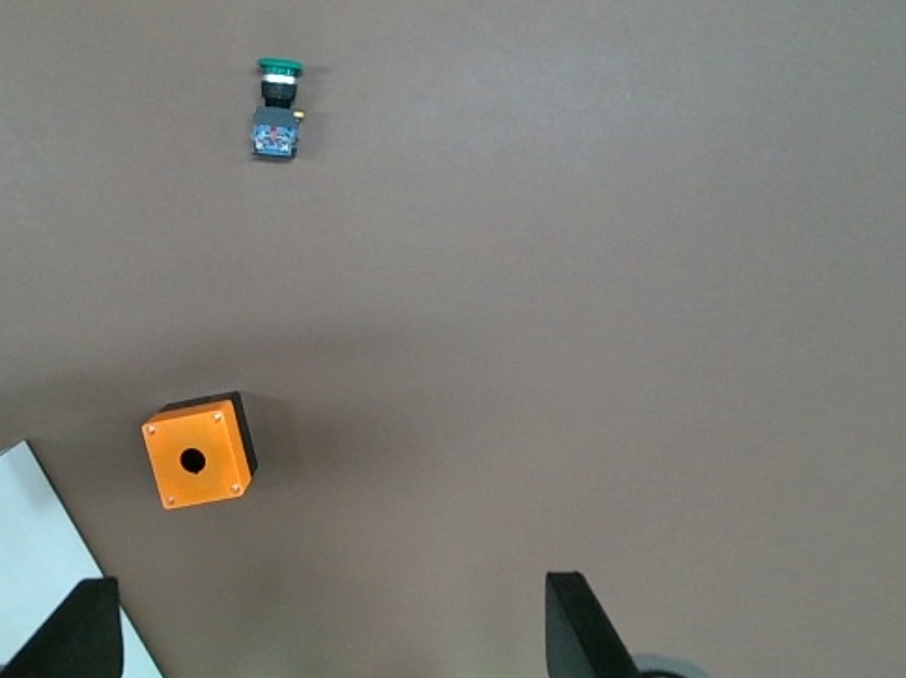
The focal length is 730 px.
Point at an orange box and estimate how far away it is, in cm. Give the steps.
Pixel: (197, 441)
Endpoints: (151, 463), (249, 439)
Apparent size = √((249 - 151)² + (463 - 439)²) = 101 px
Actual size ≈ 8.5 cm
Distance = focal length · actual size / apparent size = 730 · 8.5 / 101 = 61.4 cm
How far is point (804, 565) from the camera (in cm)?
67.6
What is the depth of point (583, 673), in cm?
12.1
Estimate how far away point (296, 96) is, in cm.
61.9
